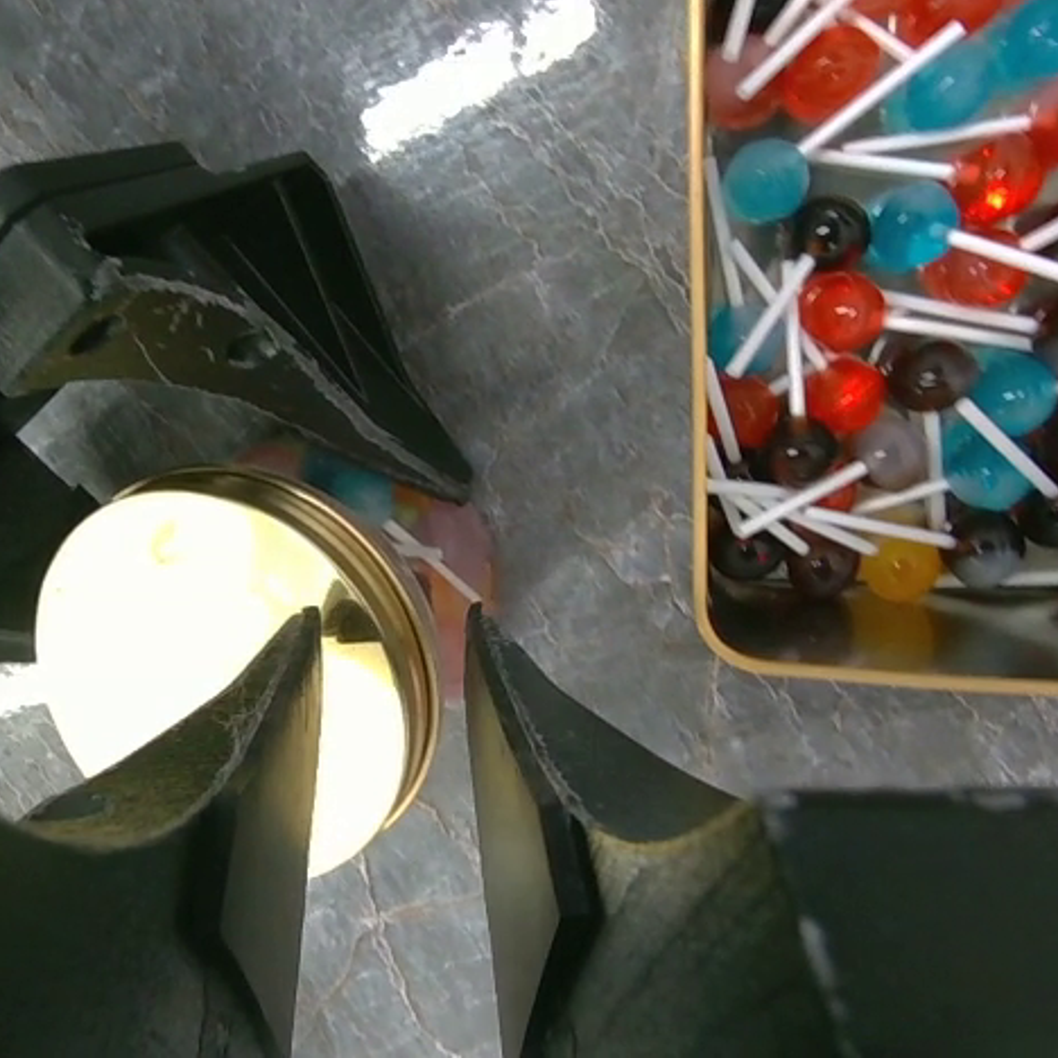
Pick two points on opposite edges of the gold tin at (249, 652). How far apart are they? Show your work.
True size ≈ 8.1 cm
Opposite edges: (52, 568), (436, 733)
Size in pixels = sqrt((436 - 52)^2 + (733 - 568)^2) = 418 px
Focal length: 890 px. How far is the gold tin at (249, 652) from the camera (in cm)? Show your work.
Distance from the camera = focal length * true size / size in pixels = 890 * 8.1 / 418 = 17.2 cm
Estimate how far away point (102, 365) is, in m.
0.12
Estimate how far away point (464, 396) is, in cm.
20.6
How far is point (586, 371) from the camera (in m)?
0.20
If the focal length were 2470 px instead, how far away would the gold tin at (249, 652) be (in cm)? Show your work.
Distance from the camera = focal length * true size / size in pixels = 2470 * 8.1 / 418 = 47.9 cm
